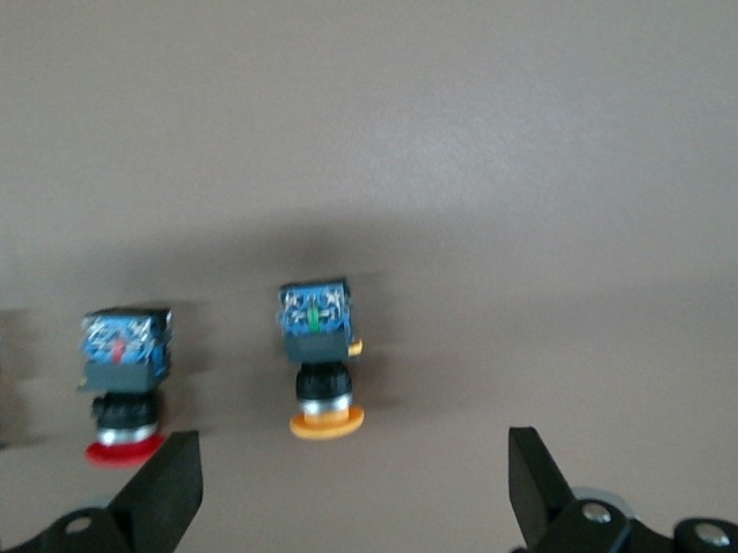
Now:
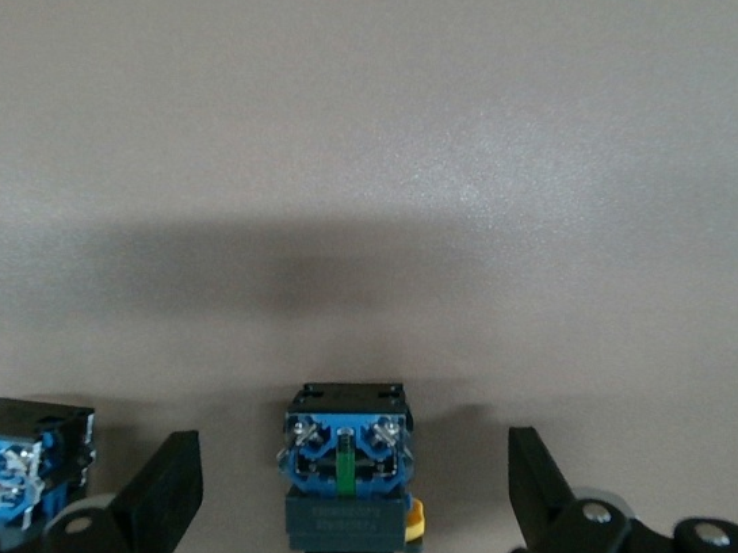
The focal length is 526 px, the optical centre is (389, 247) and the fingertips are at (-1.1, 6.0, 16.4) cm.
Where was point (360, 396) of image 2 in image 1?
[321, 283]
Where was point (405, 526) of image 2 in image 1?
[348, 346]
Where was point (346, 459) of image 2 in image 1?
[313, 313]
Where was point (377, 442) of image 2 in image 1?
[329, 303]
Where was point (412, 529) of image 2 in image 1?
[353, 348]
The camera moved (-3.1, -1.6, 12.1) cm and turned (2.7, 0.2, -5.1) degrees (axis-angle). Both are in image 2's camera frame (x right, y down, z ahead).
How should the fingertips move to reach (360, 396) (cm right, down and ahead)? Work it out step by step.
Same point in image 1: (321, 283)
Lens distortion: small
Without the rotation = (321, 283) rotated by (-2.7, -0.2, 5.1) degrees = (315, 302)
Parallax in y = 302 − 396 = -94 px
Pixels from centre = 302 − 247 = 55 px
Depth = (focal length × move down − pixels from centre × move ahead) ÷ parallax = (526 × (-1.6) − 55 × 12.1) ÷ (-94) = (-841.6 − 665.5) ÷ (-94) = -1507.1 ÷ (-94) = 16.0 cm
Right of the camera = (x − centre x) × depth ÷ focal length = (360 − 389) × 16.0 ÷ 526 = -0.9 cm
Down from the camera = (y − centre y) × depth ÷ focal length = (396 − 247) × 16.0 ÷ 526 = 4.5 cm
Offset = (right, down, depth) − fingertips = (-0.9, 4.5, 16.0) − (-1.1, 6.0, 16.4) = (0.2, -1.5, -0.4) cm
Between the fingers? maybe
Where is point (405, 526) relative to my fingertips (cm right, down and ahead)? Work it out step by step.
Same point in image 1: (348, 346)
Lens distortion: small
Without the rotation = (348, 346) rotated by (-2.7, -0.2, 5.1) degrees = (336, 368)
Parallax in y = 368 − 526 = -158 px
Pixels from centre = 368 − 247 = 121 px
Depth = (focal length × move down − pixels from centre × move ahead) ÷ parallax = (526 × (-1.6) − 121 × 12.1) ÷ (-158) = (-841.6 − 1464.1) ÷ (-158) = -2305.7 ÷ (-158) = 14.6 cm
Right of the camera = (x − centre x) × depth ÷ focal length = (405 − 389) × 14.6 ÷ 526 = 0.4 cm
Down from the camera = (y − centre y) × depth ÷ focal length = (526 − 247) × 14.6 ÷ 526 = 7.7 cm
Offset = (right, down, depth) − fingertips = (0.4, 7.7, 14.6) − (-1.1, 6.0, 16.4) = (1.5, 1.7, -1.8) cm
Between the fingers? maybe
